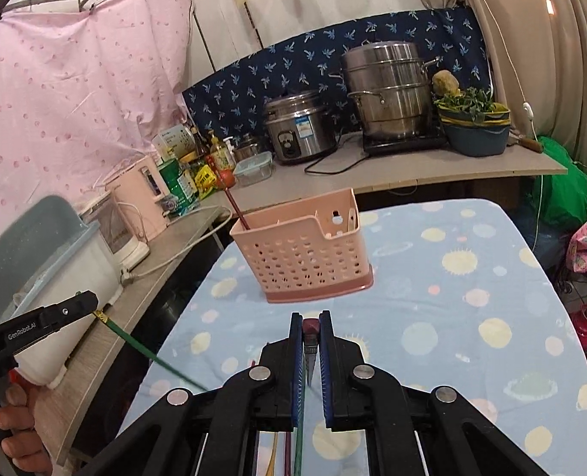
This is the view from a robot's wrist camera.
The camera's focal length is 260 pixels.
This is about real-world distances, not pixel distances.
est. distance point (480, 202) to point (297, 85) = 92.5 centimetres
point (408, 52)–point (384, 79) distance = 12.5 centimetres
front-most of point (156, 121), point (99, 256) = Point (99, 256)
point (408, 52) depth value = 59.4 centimetres
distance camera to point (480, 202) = 48.1 centimetres
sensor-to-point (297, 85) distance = 105.2 centimetres
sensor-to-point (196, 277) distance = 82.4 centimetres
